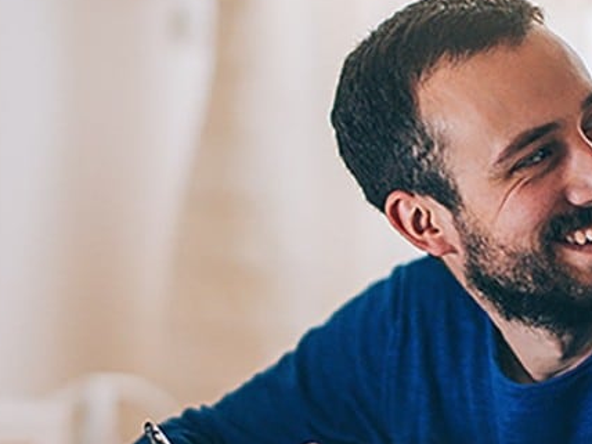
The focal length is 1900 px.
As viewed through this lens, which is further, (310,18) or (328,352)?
(310,18)

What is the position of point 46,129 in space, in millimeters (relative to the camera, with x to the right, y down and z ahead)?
(-531, -197, 4056)

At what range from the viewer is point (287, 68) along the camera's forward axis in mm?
3800

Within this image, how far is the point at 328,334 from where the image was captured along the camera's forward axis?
1840mm

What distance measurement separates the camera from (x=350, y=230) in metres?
3.66

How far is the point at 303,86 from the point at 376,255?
395mm

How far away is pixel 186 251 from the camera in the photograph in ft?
12.9

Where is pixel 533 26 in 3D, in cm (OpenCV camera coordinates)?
(20, -16, 160)

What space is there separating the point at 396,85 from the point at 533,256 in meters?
0.20

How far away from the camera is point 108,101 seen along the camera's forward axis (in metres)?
4.14

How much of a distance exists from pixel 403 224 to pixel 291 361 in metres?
0.22

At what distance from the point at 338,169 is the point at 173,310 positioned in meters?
0.53

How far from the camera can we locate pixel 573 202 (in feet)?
5.03

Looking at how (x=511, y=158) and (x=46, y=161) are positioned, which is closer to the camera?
(x=511, y=158)

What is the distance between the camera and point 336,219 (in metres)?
3.69

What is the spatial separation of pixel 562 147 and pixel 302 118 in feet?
7.33

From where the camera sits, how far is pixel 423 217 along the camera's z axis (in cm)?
168

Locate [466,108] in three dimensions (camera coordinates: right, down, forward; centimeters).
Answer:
(14, -9, 158)

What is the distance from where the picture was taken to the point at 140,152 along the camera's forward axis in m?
4.19

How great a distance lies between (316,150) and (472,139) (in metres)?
2.17

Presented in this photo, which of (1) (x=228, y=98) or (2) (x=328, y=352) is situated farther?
(1) (x=228, y=98)
